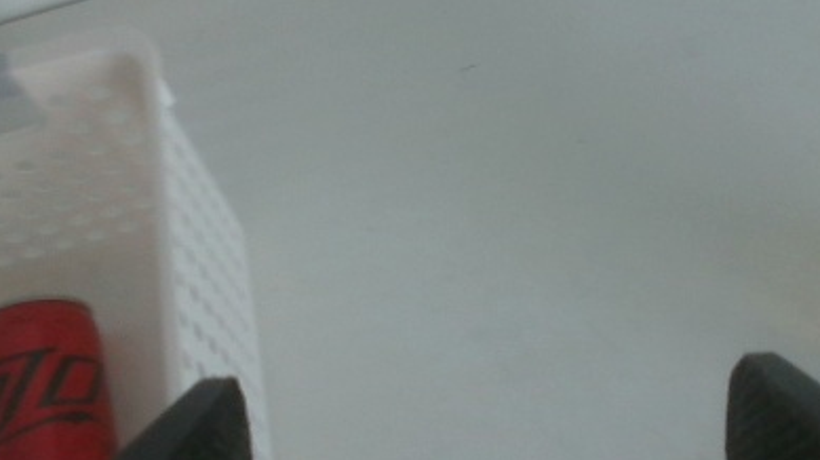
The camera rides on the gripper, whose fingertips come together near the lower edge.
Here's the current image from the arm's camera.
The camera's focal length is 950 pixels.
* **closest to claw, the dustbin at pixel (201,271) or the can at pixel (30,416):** The dustbin
